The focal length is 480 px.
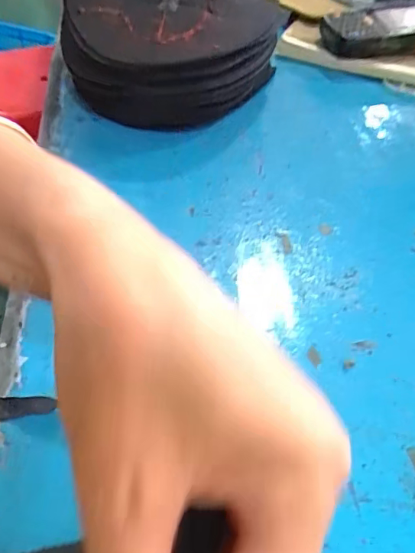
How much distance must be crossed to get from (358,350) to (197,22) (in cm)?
31.6

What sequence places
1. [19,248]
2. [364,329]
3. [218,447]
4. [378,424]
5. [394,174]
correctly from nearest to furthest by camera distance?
[218,447], [19,248], [378,424], [364,329], [394,174]

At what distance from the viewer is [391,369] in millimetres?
287

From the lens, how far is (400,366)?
289mm

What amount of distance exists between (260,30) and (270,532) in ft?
1.418

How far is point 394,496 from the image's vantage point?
0.775 ft

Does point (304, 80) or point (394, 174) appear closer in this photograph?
point (394, 174)

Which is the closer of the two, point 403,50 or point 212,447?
point 212,447

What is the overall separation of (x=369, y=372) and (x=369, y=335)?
0.028m

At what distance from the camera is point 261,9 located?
0.469m

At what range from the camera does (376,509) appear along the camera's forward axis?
0.230 metres

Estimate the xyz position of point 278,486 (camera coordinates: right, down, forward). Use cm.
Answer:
(1.6, 4.8, 10.7)

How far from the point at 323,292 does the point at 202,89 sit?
0.676 feet

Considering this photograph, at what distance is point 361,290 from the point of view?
337 mm

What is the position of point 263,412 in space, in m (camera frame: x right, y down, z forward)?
(0.013, 0.032, 0.112)

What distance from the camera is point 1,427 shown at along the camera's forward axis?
24.4 cm

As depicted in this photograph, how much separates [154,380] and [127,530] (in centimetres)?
3.4

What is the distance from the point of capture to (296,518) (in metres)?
0.106

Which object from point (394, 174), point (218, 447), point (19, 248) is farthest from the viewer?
point (394, 174)

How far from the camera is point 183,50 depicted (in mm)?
402

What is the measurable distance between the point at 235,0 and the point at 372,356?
1.149ft

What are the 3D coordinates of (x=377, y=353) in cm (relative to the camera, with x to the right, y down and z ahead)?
(10.4, 4.8, 29.7)
